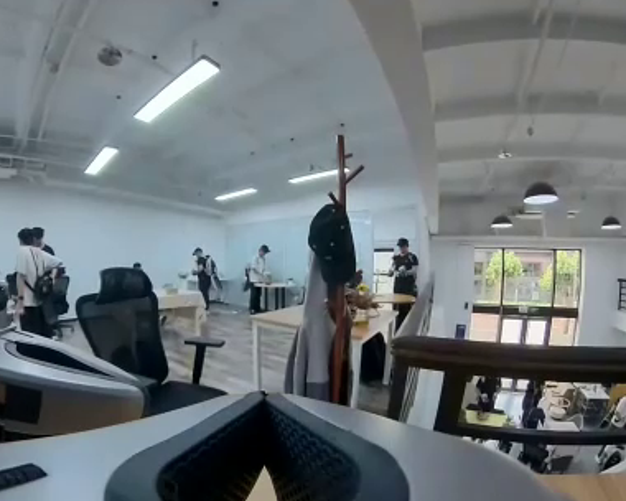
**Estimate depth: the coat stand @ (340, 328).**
3.0 feet

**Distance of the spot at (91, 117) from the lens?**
8.8 feet

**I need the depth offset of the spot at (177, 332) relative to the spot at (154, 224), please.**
-3.2 feet

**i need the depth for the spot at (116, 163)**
12.7 feet

